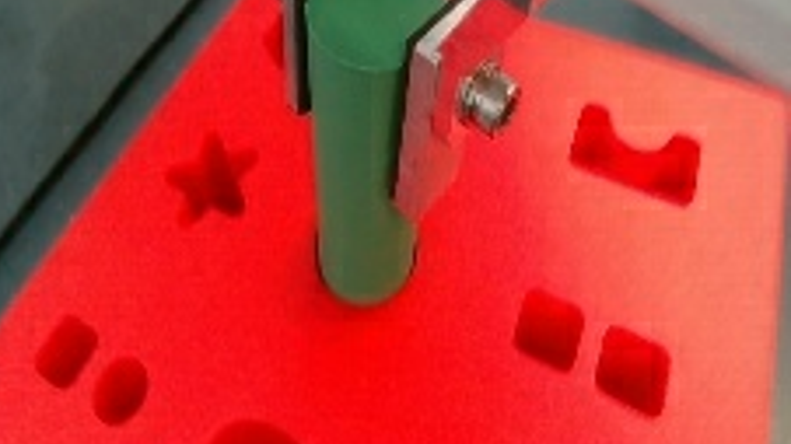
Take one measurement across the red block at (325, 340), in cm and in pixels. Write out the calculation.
True size ≈ 24.5 cm
Endpoints: (4, 317), (772, 372)
Apparent size = √((772 − 4)² + (372 − 317)²) = 770 px
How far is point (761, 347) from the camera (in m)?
0.16
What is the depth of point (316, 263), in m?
0.19
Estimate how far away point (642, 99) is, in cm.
20.8
